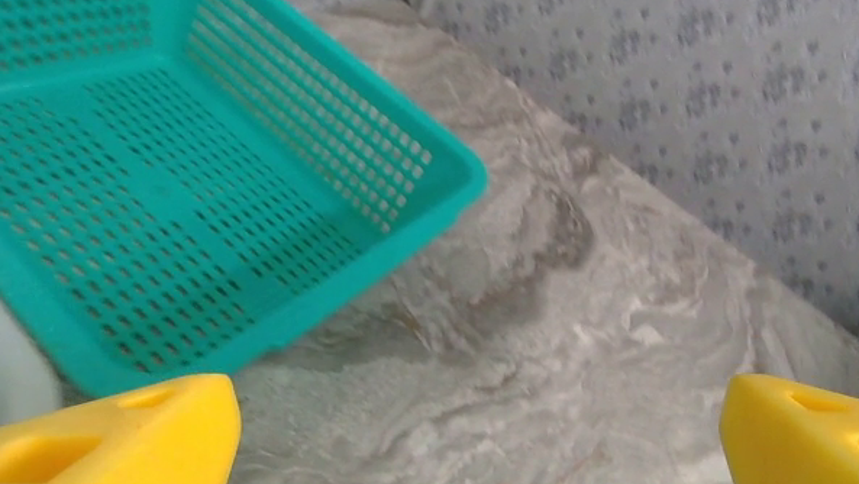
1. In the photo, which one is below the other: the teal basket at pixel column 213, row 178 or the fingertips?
The fingertips
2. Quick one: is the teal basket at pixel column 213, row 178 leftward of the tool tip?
Yes
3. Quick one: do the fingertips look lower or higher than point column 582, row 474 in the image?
Higher
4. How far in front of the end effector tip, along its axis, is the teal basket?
12.4 inches
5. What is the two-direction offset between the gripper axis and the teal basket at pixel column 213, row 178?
Left by 7.7 inches; down by 3.9 inches
